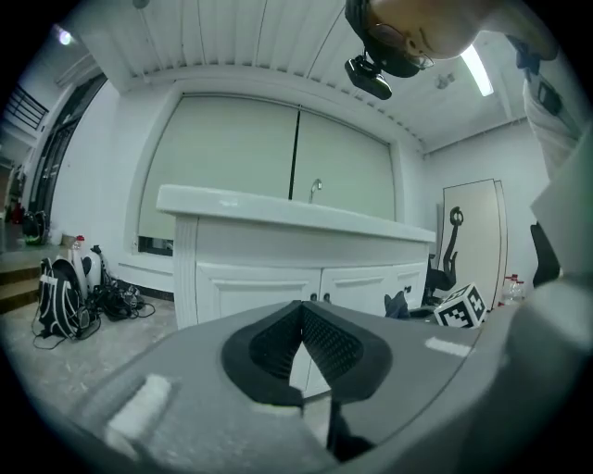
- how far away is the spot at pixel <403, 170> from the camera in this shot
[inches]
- roughly 71.8 in
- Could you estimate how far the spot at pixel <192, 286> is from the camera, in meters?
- roughly 0.232 m
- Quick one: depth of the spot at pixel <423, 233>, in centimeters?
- roughly 46.3 cm
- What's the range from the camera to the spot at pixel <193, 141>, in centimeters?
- roughly 118.0 cm
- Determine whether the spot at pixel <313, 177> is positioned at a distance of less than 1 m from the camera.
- no
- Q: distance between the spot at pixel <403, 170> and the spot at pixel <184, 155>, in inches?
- roughly 118.5 in
